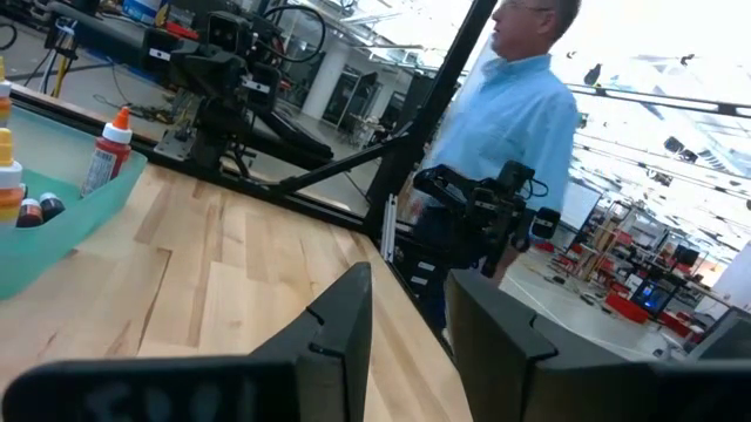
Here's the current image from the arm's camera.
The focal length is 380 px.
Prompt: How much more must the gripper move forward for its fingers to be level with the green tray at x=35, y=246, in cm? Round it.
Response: 14 cm.

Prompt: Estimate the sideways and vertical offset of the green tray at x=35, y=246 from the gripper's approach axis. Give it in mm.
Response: 249 mm left, 54 mm down.

